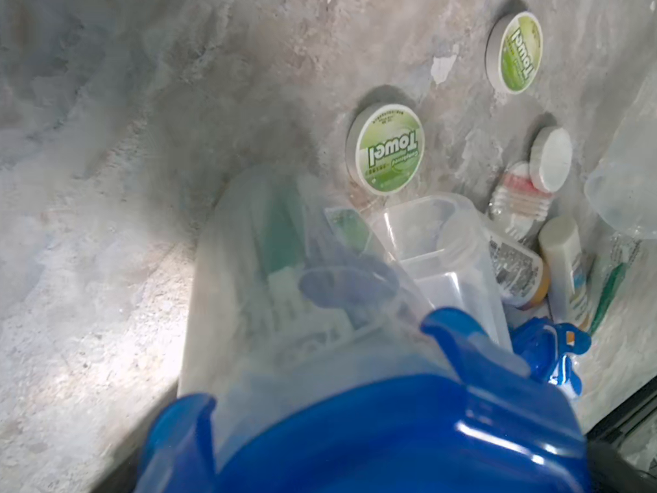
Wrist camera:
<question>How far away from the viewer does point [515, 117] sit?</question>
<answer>284 mm.</answer>
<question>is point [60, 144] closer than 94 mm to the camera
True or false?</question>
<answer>False.</answer>
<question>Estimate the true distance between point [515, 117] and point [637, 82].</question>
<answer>170 mm.</answer>
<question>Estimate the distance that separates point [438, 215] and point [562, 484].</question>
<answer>204 mm.</answer>
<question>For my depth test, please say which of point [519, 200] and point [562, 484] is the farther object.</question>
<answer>Point [519, 200].</answer>
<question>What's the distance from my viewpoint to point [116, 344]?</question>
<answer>201 mm.</answer>
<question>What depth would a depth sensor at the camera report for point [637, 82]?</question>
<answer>353 mm.</answer>
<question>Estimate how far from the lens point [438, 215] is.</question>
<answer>270 mm.</answer>
